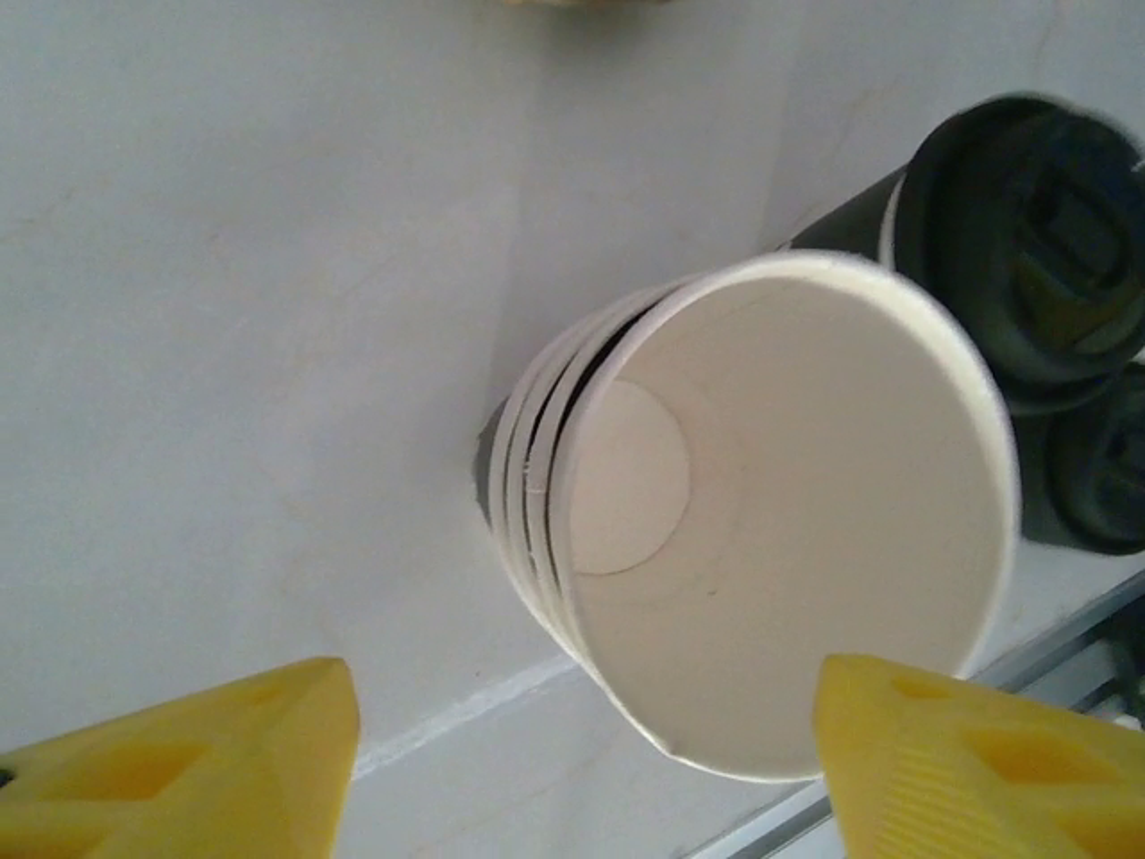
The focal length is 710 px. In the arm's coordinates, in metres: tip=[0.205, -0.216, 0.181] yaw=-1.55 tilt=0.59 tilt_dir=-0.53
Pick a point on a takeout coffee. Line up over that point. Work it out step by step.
Takeout coffee: at (1038, 233)
Where the gripper would land: (431, 548)
Error right in the picture ≈ 0.140 m
Error up in the picture ≈ 0.088 m
Picture right, in the arm's axes = (cos(yaw), sin(yaw)) = (cos(-1.55), sin(-1.55)) = (0.021, -1.000)
Picture up, in the arm's axes = (-sin(yaw), cos(yaw)) = (1.000, 0.021)
Move = error right · picture right + error up · picture up = 0.140 · (0.021, -1.000) + 0.088 · (1.000, 0.021) = (0.091, -0.138) m
Goal = tip + move = (0.205, -0.216) + (0.091, -0.138) = (0.296, -0.354) m
Length of the move = √(0.091² + (-0.138)²) = 0.165 m
Already lined up (within 0.02 m)? 0.165 ≥ 0.02, so no
